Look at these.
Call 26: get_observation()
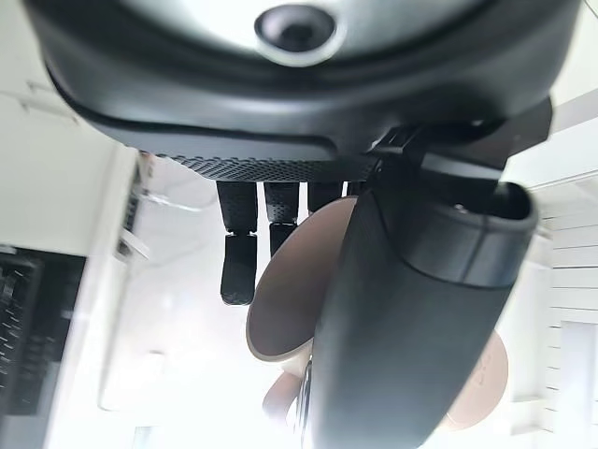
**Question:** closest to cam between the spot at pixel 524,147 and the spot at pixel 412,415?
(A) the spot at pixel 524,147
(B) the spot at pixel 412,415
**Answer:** A

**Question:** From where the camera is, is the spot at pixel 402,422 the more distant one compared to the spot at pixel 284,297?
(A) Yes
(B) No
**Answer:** B

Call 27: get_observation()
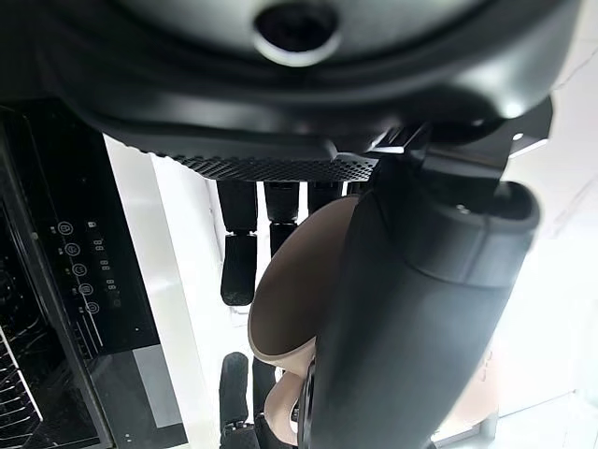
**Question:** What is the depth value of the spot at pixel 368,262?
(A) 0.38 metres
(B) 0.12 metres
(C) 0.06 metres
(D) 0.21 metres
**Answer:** C

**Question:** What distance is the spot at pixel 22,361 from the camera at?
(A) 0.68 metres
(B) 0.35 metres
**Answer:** B

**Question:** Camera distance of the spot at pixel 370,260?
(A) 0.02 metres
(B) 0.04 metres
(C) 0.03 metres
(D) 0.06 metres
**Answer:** D

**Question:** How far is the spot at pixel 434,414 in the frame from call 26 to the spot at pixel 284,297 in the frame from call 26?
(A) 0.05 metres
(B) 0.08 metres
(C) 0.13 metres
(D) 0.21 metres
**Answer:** B

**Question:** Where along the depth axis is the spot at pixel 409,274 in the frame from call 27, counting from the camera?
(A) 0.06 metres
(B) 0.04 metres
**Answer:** A

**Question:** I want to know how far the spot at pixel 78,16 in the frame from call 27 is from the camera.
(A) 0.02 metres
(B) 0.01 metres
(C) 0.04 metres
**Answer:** C

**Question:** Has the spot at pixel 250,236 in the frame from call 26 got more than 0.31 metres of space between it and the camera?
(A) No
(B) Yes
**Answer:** A

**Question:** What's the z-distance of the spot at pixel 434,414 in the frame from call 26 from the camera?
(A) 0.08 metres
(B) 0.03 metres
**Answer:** A

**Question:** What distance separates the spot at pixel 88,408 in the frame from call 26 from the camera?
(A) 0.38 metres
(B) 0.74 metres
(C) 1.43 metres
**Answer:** B

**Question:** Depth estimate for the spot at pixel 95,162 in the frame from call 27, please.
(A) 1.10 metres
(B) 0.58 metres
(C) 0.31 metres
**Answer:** C

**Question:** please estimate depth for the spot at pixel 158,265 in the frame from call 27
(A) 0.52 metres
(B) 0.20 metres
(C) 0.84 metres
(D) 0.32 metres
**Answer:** D

